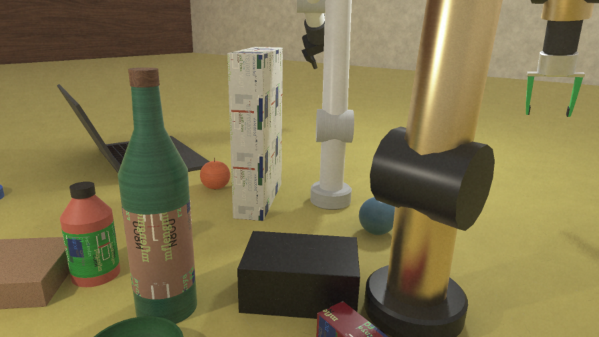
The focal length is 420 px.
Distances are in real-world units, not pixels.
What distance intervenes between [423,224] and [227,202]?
0.48m

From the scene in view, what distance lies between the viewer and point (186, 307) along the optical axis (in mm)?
514

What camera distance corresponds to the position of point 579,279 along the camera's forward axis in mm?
619

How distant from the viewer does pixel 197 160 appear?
106.4cm

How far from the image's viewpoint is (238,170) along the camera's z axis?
74.7 cm

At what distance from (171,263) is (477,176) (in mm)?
353

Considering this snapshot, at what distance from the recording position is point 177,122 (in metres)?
1.49

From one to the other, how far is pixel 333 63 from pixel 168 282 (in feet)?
1.60

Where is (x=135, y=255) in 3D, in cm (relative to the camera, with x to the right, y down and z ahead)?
(-18.8, 10.0, 47.6)

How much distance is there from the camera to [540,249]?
2.293 ft

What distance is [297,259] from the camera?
531 millimetres

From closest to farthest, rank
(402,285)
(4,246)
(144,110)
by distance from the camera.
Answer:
(144,110) < (402,285) < (4,246)

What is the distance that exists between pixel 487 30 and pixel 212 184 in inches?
24.77

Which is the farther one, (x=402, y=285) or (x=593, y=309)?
(x=593, y=309)

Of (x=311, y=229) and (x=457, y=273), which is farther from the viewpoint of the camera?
(x=311, y=229)

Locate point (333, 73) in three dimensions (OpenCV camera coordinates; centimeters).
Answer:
(6.4, -17.8, 77.7)

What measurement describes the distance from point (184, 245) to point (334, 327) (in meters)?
0.20

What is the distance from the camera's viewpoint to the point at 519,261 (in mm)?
662

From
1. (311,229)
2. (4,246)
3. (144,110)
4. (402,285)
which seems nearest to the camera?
(144,110)

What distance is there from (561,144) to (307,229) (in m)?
1.03

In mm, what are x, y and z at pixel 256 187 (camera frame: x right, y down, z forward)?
(-78, 34, 754)

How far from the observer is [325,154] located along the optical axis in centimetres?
81.1

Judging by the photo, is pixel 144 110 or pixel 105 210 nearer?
pixel 144 110
